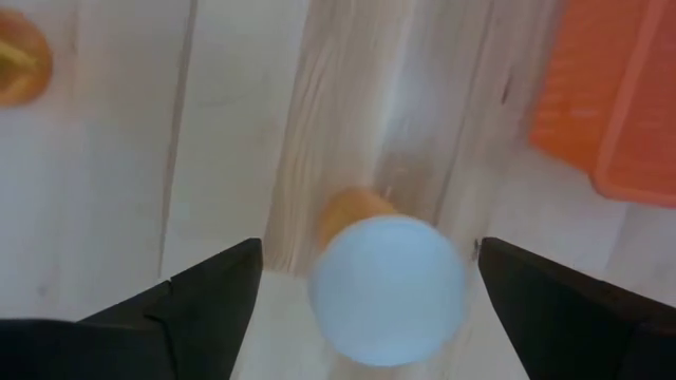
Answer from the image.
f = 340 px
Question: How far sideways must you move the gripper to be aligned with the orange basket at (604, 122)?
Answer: 7.0 cm right

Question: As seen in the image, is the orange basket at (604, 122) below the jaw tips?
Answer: no

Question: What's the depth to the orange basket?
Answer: roughly 10.4 cm

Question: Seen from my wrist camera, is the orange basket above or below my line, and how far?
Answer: 3.9 cm up

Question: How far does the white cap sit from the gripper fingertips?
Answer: roughly 1.6 cm

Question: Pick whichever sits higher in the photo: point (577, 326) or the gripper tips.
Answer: the gripper tips

